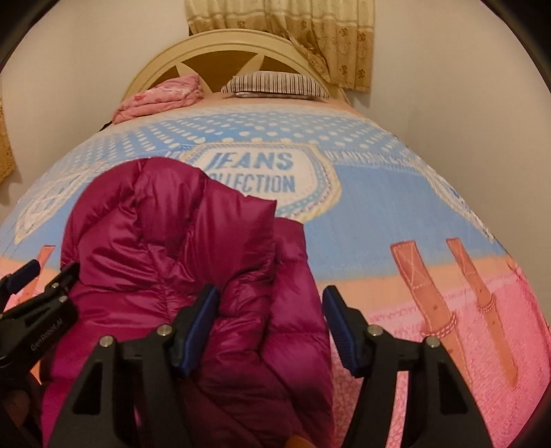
Query: More than 3.6 inches between the camera and the surface at column 173, row 363? Reply YES or NO.
Result: NO
Query: Where along the depth axis is the surface at column 204, row 85, counting from the camera? Use inches. Just the number.
Result: 46.4
Query: Which of the jacket near column 165, row 241 and the surface at column 258, row 70 is at the greater distance from the camera?
Result: surface at column 258, row 70
Query: Measure the surface at column 167, row 301 to the jacket near column 165, row 241, straight line. Use inches. Just the number.
Result: 1.4
Query: Tell me the distance from the camera to the surface at column 397, row 134. Use inches. Just the number.
Result: 55.3
Query: Tell me which of the surface at column 318, row 231 and the surface at column 288, row 351 sits nearer to the lens.
Result: surface at column 288, row 351
